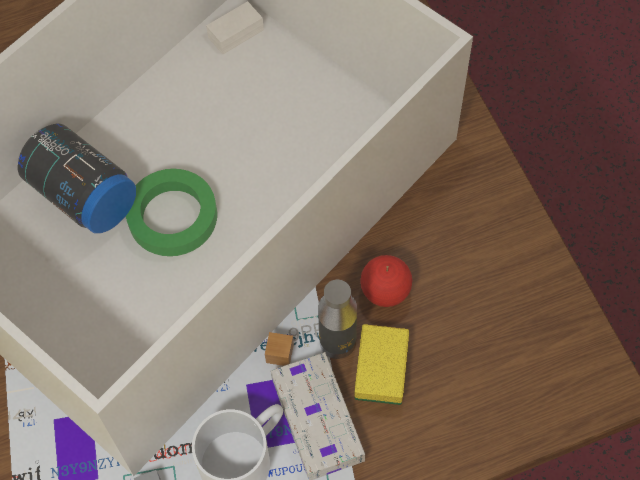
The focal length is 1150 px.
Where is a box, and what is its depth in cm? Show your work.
Location: (317, 416)
Opposite edges: (298, 361), (338, 470)
Size in the image = √((338 - 298)² + (470 - 361)²) = 116 px
Physical size ≈ 13.5 cm
Depth = focal length · physical size / size in the image = 1150 · 13.5 / 116 = 133.8 cm
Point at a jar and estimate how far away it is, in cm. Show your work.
Location: (76, 178)
Opposite edges: (28, 141), (124, 216)
Size in the image = √((124 - 28)² + (216 - 141)²) = 122 px
Physical size ≈ 14.8 cm
Depth = focal length · physical size / size in the image = 1150 · 14.8 / 122 = 139.5 cm
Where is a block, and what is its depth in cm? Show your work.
Location: (235, 27)
Opposite edges: (212, 41), (258, 13)
Size in the image = √((258 - 212)² + (41 - 13)²) = 54 px
Physical size ≈ 7.5 cm
Depth = focal length · physical size / size in the image = 1150 · 7.5 / 54 = 159.7 cm
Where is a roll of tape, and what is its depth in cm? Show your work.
Location: (184, 237)
Opposite edges: (128, 212), (216, 212)
Size in the image = 216 - 128 = 88 px
Physical size ≈ 11.1 cm
Depth = focal length · physical size / size in the image = 1150 · 11.1 / 88 = 145.1 cm
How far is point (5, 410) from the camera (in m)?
1.36
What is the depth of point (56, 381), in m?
1.17
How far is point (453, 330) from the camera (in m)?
1.40
